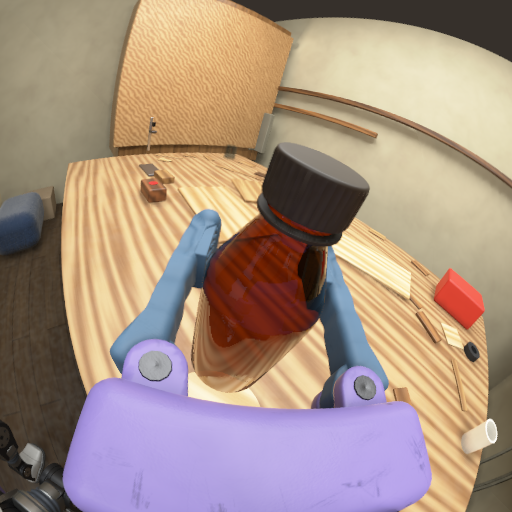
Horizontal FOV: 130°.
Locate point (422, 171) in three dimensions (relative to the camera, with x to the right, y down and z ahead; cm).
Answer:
(137.6, -69.8, 141.0)

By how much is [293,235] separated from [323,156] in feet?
0.101

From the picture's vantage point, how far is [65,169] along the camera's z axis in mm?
1716

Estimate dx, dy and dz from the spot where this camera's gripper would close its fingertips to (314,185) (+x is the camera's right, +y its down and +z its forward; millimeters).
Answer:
(11, -11, -83)

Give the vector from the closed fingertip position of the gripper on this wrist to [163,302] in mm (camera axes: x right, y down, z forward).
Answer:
(-35, 23, -64)

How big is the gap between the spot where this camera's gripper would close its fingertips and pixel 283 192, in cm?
7.8

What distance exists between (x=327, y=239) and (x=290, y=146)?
0.031m

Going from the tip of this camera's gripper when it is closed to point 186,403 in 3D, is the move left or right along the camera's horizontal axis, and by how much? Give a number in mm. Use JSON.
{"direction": "left", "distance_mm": 17}

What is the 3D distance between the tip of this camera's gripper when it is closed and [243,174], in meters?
1.374

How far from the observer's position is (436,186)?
4.441 ft

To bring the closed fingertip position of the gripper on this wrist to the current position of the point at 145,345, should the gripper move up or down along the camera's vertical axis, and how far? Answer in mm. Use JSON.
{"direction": "down", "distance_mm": 32}

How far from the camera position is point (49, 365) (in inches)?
28.31

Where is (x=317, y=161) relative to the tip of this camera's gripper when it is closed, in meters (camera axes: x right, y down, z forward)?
(0.014, -0.020, -0.077)

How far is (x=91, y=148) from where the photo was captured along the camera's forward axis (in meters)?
1.812

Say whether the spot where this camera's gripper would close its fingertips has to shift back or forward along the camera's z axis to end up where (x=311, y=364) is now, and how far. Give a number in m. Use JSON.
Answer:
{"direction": "forward", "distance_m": 0.297}

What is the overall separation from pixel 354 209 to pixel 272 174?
25mm

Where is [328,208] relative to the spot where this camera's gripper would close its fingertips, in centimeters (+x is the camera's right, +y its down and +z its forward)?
(1.6, -0.6, -7.9)

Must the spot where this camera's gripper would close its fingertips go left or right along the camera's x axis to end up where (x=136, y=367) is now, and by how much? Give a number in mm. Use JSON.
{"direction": "left", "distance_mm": 35}

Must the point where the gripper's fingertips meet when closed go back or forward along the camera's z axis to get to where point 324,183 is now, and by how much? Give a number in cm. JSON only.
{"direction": "back", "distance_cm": 8.3}

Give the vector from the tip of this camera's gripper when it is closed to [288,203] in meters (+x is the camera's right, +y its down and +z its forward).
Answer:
(0.005, -0.007, -0.076)
